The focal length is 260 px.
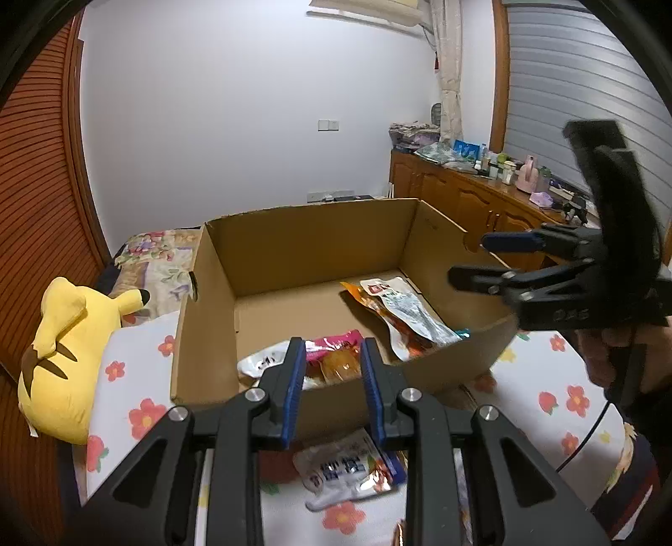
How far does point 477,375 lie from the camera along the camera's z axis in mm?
247

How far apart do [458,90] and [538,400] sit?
2.15m

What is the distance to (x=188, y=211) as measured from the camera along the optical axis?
1.74 meters

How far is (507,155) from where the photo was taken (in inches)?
53.21

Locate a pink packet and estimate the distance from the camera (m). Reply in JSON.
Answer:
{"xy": [336, 340], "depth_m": 0.294}

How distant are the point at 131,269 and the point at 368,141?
1.92 m

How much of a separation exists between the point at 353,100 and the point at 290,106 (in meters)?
0.50

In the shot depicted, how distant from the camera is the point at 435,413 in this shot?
0.220 ft

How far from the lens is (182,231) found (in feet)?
3.66

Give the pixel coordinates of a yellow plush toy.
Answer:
[63, 357]

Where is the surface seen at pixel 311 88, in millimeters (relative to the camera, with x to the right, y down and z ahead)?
(-164, -1403, 1512)

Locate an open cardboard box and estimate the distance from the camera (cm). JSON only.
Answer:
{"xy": [311, 235], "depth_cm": 34.0}

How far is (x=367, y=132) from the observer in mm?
1863

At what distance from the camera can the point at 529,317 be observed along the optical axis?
4.02 inches

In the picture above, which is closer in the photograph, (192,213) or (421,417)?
(421,417)

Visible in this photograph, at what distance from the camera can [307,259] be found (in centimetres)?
35.9

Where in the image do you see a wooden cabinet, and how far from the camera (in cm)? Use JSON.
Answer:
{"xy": [471, 202], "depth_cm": 137.4}

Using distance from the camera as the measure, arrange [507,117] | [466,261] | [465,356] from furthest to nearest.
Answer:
[507,117] > [466,261] > [465,356]

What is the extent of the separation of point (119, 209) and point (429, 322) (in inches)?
87.57

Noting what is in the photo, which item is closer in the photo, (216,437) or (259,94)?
(216,437)

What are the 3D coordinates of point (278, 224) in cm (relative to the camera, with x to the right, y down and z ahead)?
(-6.9, -7.0, 31.7)
